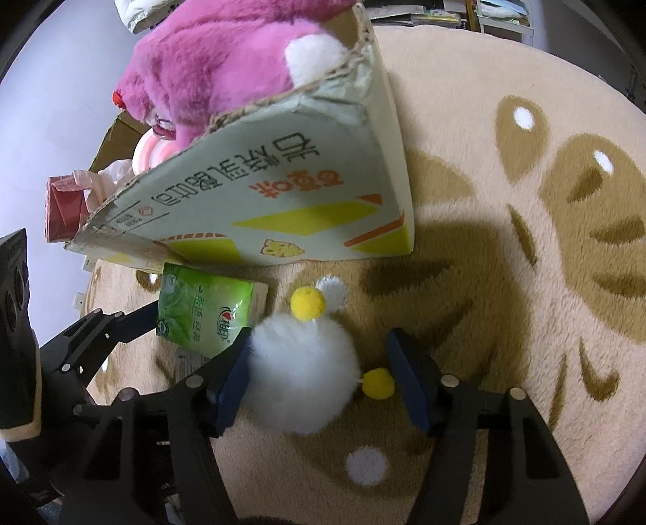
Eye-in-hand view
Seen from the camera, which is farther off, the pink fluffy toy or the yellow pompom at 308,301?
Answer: The yellow pompom
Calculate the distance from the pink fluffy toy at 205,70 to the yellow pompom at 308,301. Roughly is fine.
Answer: 10 centimeters
